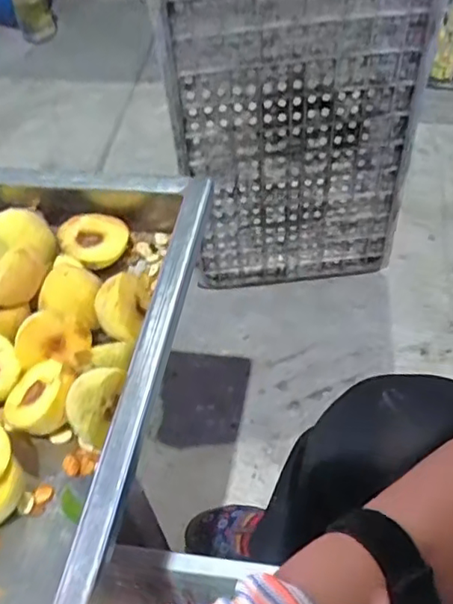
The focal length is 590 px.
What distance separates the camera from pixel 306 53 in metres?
0.848

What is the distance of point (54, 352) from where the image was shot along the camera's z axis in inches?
18.81

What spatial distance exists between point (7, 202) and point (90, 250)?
0.117 meters

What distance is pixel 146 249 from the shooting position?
0.590 metres

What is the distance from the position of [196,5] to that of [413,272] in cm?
54.6

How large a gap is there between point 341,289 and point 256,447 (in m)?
0.365

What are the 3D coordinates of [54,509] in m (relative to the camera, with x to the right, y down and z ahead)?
(-0.125, 0.150, 0.410)

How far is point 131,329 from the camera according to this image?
1.546 feet

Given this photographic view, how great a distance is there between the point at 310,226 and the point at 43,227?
57.2 cm

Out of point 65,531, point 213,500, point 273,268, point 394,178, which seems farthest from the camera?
point 273,268

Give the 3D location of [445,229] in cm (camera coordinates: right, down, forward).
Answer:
(41.3, -12.7, 116.6)

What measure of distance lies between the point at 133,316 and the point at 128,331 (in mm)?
13

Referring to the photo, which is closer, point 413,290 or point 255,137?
point 255,137

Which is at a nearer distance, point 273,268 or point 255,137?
point 255,137

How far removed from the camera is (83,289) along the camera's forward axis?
0.502 meters

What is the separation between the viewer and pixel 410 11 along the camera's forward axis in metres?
0.819

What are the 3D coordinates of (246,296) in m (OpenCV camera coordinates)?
(0.036, -0.002, 1.098)

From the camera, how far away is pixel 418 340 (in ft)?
3.289

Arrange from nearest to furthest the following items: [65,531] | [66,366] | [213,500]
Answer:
[65,531]
[66,366]
[213,500]

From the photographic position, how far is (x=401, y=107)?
90.9 cm

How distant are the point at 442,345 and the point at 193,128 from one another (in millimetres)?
525

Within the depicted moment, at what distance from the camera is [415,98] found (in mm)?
910
